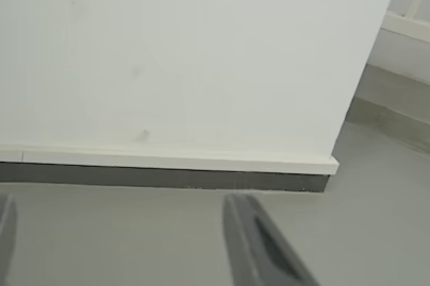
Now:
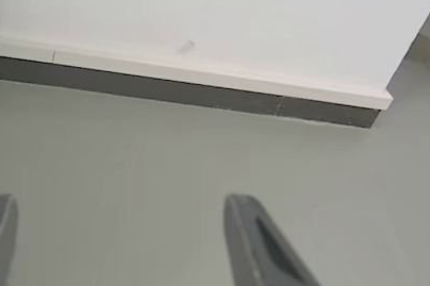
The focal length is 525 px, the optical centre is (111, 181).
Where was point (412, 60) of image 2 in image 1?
[356, 122]
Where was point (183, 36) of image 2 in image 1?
[140, 128]
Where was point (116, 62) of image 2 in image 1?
[81, 156]
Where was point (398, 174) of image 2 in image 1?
[354, 233]
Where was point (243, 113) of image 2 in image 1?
[204, 190]
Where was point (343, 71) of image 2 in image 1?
[289, 144]
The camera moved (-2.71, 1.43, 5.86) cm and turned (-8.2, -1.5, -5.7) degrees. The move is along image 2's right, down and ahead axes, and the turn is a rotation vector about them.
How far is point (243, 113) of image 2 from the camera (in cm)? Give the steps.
Same point in image 1: (204, 190)
Lens distortion: small
Corrected for the turn = (204, 190) rotated by (8.2, 1.5, 5.7) degrees = (221, 125)
Parallax in x = 221 - 243 = -22 px
Pixels from centre = 221 - 111 = 110 px
Depth = (focal length · move right - pixels from centre · move ahead) / parallax = (525 · (-2.71) - 110 · 5.86) / (-22) = (-1422.75 - 644.6) / (-22) = -2067.35 / (-22) = 94.0 cm
